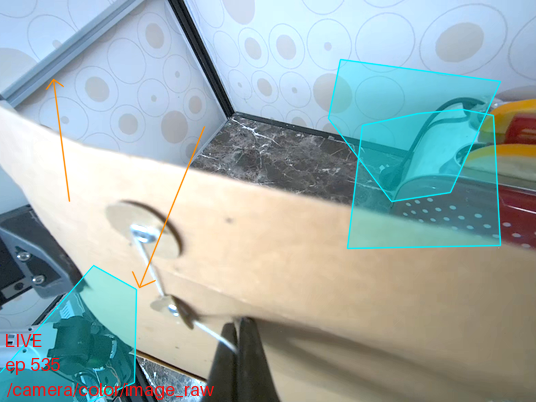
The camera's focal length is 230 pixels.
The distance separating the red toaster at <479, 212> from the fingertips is 13.2 in.
